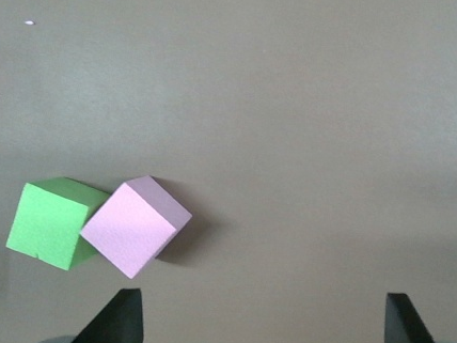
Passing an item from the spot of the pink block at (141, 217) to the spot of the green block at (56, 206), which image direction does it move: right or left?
left

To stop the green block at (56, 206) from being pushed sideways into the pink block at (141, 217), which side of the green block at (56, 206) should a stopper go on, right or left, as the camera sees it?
right

